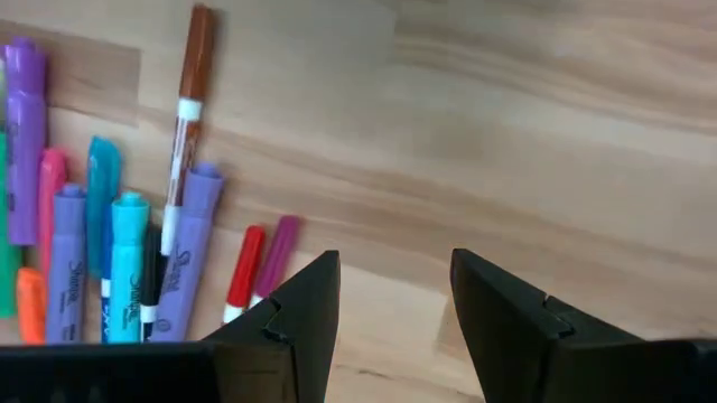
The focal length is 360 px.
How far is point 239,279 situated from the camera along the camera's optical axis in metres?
0.197

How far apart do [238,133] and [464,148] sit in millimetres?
118

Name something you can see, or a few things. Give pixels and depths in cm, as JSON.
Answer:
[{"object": "red marker", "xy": [243, 266], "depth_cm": 19.5}]

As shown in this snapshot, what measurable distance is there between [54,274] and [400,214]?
21.5 cm

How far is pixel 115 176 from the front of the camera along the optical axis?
0.213 m

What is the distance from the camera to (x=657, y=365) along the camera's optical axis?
0.132 ft

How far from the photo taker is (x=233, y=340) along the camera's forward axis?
0.058m

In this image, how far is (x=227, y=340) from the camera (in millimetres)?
58

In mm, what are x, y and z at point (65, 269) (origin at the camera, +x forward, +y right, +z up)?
(220, -184, -42)

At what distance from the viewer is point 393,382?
0.646 feet

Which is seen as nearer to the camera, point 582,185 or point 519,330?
point 519,330

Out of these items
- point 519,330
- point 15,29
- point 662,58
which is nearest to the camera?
point 519,330

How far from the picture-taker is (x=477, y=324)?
3.41 inches

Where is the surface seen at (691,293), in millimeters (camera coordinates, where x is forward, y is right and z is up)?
(154, 139, -40)

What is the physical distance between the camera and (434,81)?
6.52 inches

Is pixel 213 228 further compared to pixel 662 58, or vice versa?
pixel 213 228

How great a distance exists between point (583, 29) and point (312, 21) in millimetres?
119

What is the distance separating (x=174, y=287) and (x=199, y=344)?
0.191 metres
